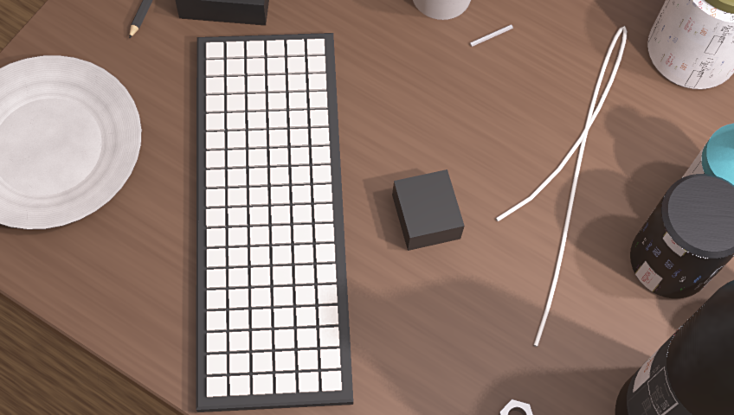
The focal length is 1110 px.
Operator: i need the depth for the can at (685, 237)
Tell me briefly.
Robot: 34.7 inches or so.
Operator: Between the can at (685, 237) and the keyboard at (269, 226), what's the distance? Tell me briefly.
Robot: Looks like 13.9 inches.
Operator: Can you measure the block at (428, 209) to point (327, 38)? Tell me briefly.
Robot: roughly 8.1 inches
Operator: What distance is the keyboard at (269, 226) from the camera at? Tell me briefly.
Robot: Approximately 38.4 inches.
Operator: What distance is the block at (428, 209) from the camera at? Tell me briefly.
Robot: Roughly 38.1 inches from the viewpoint.
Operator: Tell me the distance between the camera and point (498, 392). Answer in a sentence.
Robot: It's about 37.0 inches away.
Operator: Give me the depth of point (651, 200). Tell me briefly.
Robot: Depth: 39.9 inches.
